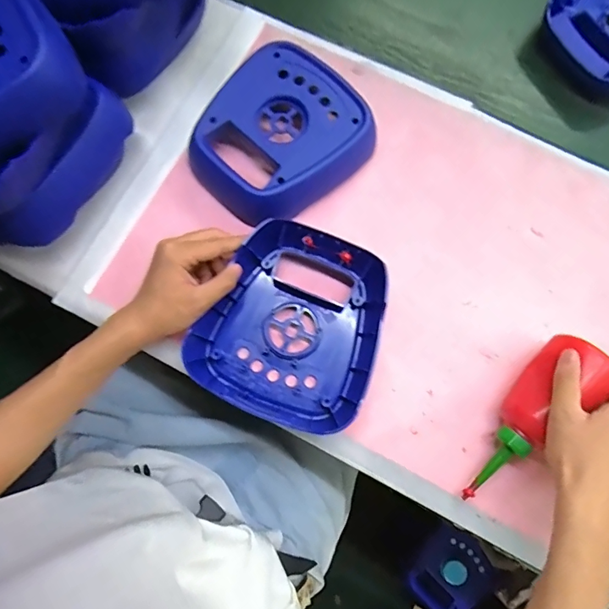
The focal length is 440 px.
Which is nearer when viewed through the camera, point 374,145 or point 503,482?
point 503,482

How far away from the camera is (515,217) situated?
0.466 meters

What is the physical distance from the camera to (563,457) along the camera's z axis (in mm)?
334

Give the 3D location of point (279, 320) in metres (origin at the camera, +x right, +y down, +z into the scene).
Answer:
(-0.024, 0.016, 0.426)

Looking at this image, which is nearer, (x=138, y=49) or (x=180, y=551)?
(x=180, y=551)

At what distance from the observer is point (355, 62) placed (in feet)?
1.670

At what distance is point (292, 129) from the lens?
0.463m

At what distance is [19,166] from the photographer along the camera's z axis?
0.351 m

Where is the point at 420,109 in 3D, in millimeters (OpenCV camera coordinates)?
(128, -214, 478)

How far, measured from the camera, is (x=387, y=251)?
45.6cm

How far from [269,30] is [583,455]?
55.9 centimetres

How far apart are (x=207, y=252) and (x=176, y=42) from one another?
0.897 feet

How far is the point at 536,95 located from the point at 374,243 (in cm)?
28.4

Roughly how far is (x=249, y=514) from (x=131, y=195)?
0.402 meters

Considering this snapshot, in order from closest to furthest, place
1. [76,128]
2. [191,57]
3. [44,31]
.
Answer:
1. [44,31]
2. [76,128]
3. [191,57]

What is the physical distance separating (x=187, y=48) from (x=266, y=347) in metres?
0.382

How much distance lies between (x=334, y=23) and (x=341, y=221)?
77.9cm

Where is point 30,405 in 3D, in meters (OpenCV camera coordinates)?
(-0.234, 0.086, 0.372)

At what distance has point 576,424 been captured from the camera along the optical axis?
0.343 metres

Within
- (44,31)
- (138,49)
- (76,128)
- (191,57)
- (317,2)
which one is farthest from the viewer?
(317,2)

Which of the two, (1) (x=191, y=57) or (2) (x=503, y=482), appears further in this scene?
(1) (x=191, y=57)

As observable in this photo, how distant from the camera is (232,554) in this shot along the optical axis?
436 mm

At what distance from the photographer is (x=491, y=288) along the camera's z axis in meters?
0.451
